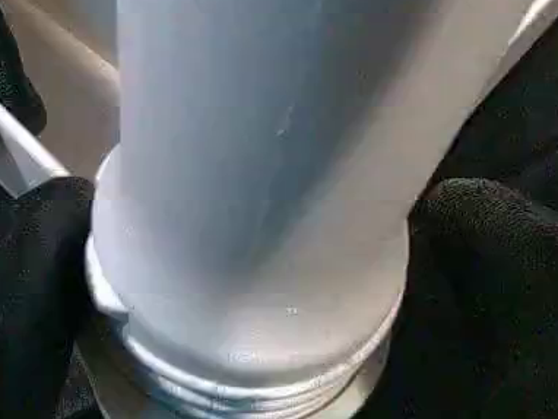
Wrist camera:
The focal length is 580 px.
how far is it the spot located at column 270, row 53 to the spot at pixel column 15, row 313
In m, please. 0.046 meters.
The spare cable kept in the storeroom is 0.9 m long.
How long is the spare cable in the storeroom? 0.9 m
What's the length of the vector from the spot at pixel column 167, row 199 to the spot at pixel column 178, row 399? In m, please. 0.032 meters.
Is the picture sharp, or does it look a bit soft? It looks rather soft and grainy, with little fine detail.
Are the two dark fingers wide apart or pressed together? Wide apart
Camera distance of the spot located at column 270, row 53? In m, please. 0.050 meters.
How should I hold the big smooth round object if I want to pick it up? Grip it evenly from both sides, since its smooth surface could slip.
